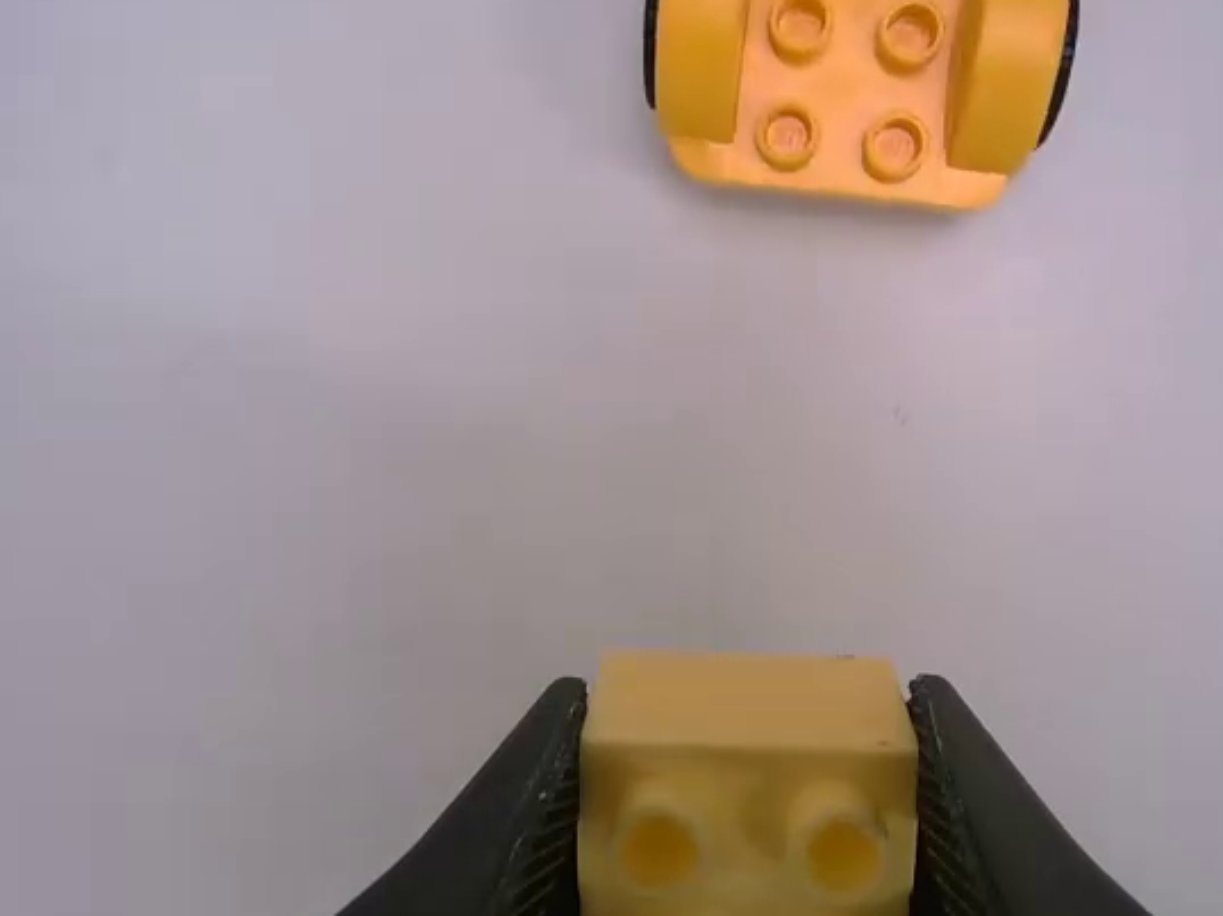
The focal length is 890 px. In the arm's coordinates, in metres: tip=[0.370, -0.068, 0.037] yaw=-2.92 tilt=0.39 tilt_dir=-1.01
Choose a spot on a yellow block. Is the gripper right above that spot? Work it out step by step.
Yellow block: at (749, 794)
Going straight down, the gripper lands at: (733, 732)
Error right in the picture: about 0.003 m
Error up in the picture: about -0.001 m
Picture right, in the arm's axes = (cos(yaw), sin(yaw)) = (cos(-2.92), sin(-2.92)) = (-0.976, -0.220)
Picture up, in the arm's axes = (-sin(yaw), cos(yaw)) = (0.220, -0.976)
Move = error right * picture right + error up * picture up = 0.003 * (-0.976, -0.220) + (-0.001) * (0.220, -0.976) = (-0.003, 0.000) m
Target = tip + move = (0.370, -0.068) + (-0.003, 0.000) = (0.367, -0.068) m
Distance to move = sqrt((-0.003)^2 + 0.000^2) = 0.003 m
Lined up (within 0.02 m)? 0.003 < 0.02, so yes
